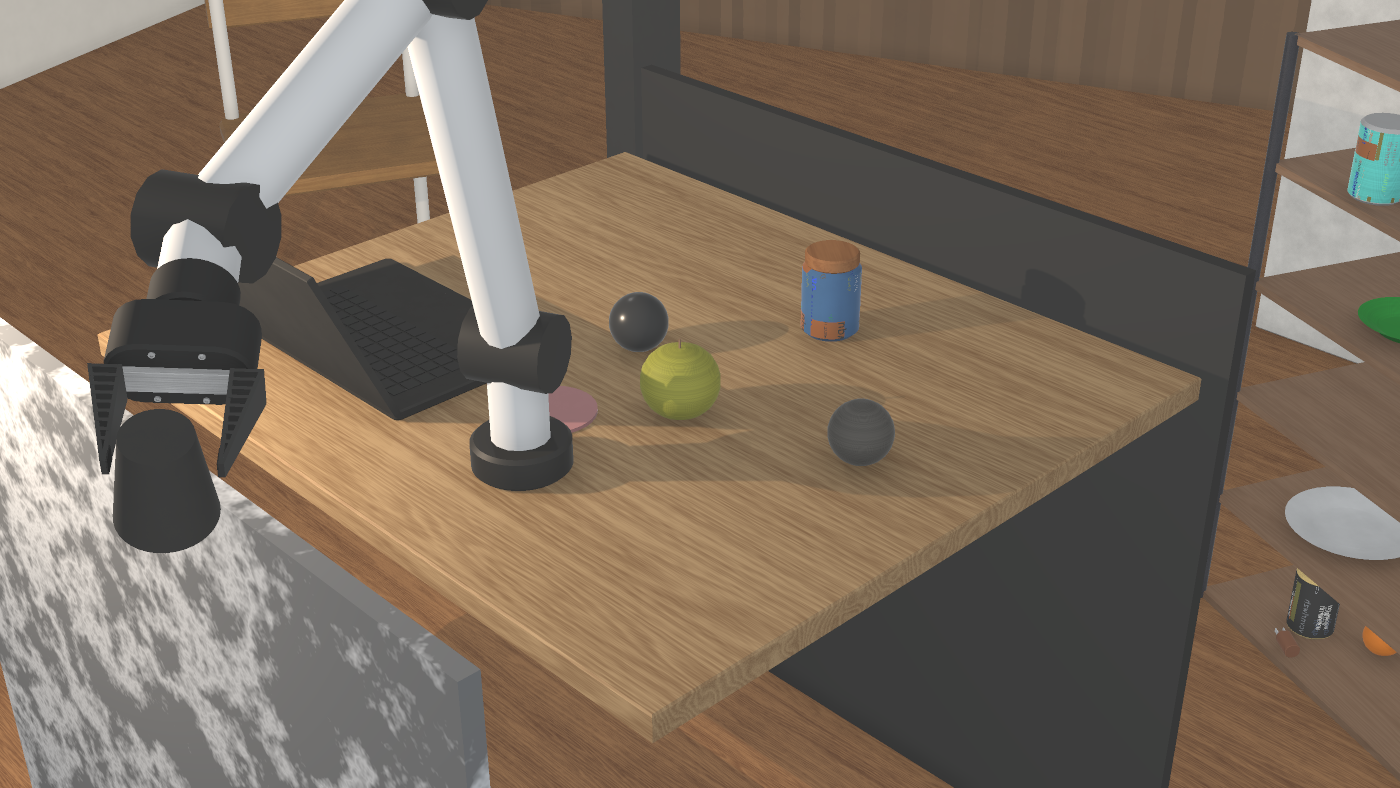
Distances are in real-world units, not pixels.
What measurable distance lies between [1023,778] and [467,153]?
1.33 meters

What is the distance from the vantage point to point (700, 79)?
518.3 cm

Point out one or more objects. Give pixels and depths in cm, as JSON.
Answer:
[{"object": "laptop", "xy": [381, 323], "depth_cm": 196.6}, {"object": "cup", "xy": [162, 484], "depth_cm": 112.7}]

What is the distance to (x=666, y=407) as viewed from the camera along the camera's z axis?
1.76 meters

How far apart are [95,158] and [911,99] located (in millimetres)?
2280

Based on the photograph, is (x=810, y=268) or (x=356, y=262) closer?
(x=810, y=268)

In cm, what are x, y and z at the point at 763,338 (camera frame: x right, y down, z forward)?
(7.2, -6.3, 195.9)

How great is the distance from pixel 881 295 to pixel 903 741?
796 mm

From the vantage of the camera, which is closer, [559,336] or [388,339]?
[559,336]

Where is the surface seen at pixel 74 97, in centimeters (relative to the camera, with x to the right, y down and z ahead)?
(-183.2, -86.8, 506.5)

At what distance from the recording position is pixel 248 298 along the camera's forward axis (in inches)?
73.55

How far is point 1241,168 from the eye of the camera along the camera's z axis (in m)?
4.55

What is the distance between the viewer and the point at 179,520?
115.1 cm

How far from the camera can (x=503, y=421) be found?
65.56 inches

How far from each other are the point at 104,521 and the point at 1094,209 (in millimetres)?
3166

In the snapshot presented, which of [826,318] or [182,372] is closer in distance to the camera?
[182,372]

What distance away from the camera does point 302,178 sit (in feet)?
10.83

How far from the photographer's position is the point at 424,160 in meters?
3.38
